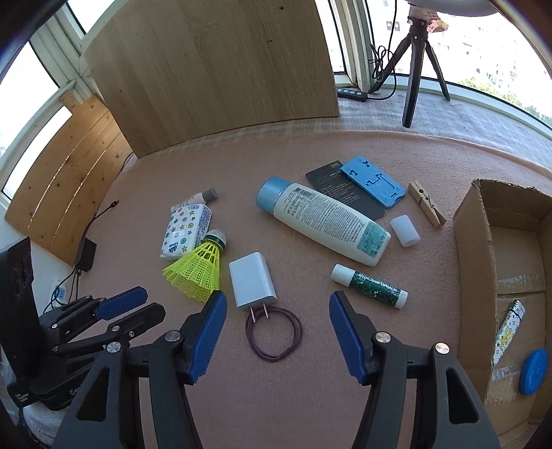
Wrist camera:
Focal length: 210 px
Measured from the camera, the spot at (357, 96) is 0.308 metres away.
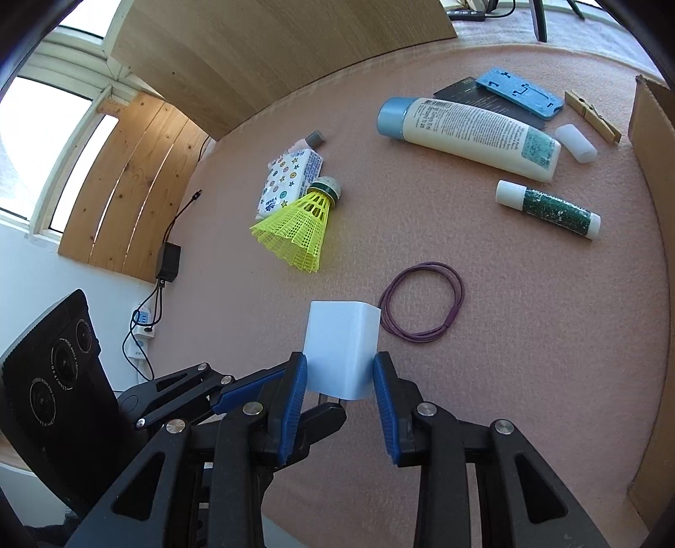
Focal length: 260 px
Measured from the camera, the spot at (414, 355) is 0.152 metres away.
